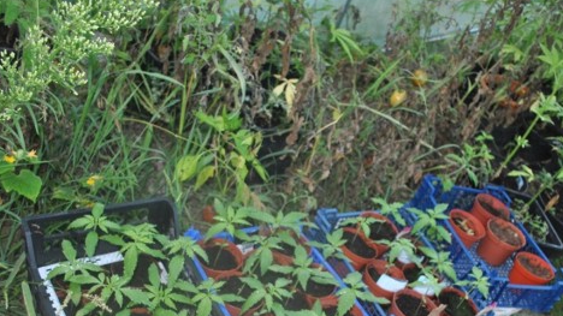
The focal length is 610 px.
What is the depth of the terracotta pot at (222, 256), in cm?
243.2
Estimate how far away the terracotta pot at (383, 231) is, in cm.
287.3
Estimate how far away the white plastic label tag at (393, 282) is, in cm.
260.2
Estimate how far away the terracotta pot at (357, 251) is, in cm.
275.6
